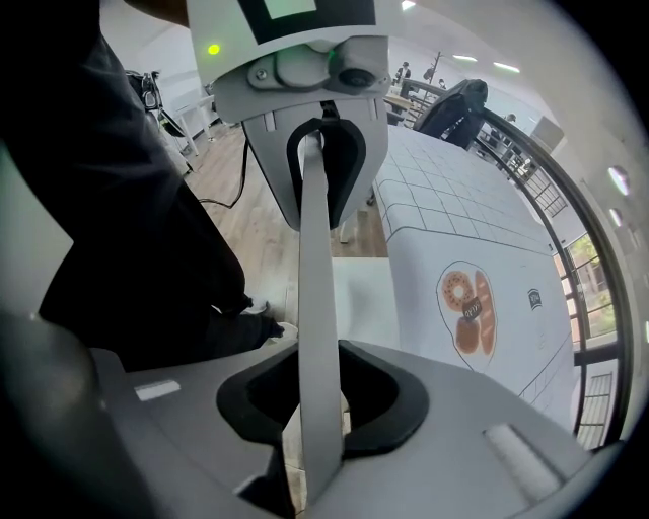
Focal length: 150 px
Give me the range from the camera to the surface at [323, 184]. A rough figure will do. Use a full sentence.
The picture puts the surface at [323, 184] at a depth of 117 millimetres.
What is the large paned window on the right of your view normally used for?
Letting in daylight
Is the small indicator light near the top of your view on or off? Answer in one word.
On
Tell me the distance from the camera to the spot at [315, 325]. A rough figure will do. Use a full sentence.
The distance from the camera to the spot at [315, 325] is 76 millimetres.
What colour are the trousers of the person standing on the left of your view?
Black
